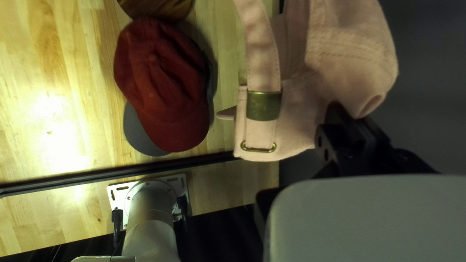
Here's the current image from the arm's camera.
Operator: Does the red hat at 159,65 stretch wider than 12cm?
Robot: Yes.
